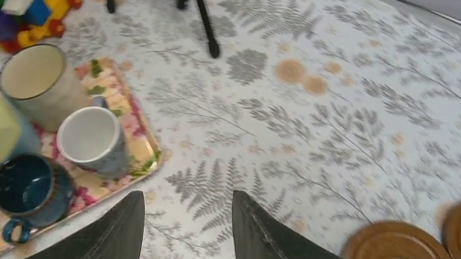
Going by the picture, should the cream mug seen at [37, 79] be shifted right or left to make it more off-centre? Format: JSON
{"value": "left"}
Would it be wrong to say the cream mug is in the left half of the picture? Format: JSON
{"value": "no"}
Would you agree or disagree with calling it a mistake to say the light blue cup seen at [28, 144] is left of the gripper from the camera's view? Format: JSON
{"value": "disagree"}
